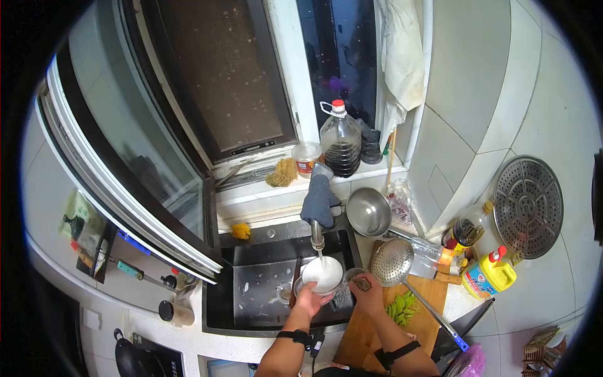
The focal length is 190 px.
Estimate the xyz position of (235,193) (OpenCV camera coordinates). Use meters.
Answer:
(-0.308, -0.014, 0.723)

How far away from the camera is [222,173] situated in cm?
75.6

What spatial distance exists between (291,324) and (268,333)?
0.705 ft

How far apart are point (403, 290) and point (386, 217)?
274 mm

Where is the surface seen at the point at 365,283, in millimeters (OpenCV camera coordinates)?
(129, 210, 426)

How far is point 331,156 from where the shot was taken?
635 mm

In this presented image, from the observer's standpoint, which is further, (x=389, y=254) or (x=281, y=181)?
(x=281, y=181)

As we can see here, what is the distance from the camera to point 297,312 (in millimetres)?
434

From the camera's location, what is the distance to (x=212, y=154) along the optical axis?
0.731 m

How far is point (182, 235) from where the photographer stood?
34.9cm

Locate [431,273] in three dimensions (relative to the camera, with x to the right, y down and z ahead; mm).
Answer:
(405, 262, 529)

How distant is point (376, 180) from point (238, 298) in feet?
2.803

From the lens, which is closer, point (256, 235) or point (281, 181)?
point (281, 181)

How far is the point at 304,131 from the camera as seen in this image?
0.658 m

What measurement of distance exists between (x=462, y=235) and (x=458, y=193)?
0.484 ft

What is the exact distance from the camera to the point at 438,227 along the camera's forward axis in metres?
0.591

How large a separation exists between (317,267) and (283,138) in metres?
0.504

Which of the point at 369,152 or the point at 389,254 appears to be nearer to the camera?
the point at 389,254

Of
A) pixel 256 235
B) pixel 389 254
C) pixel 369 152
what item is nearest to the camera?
pixel 389 254

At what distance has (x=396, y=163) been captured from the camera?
700 mm

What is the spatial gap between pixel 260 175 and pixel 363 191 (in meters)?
0.409

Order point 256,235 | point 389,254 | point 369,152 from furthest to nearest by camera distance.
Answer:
1. point 256,235
2. point 369,152
3. point 389,254

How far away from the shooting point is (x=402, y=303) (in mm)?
491
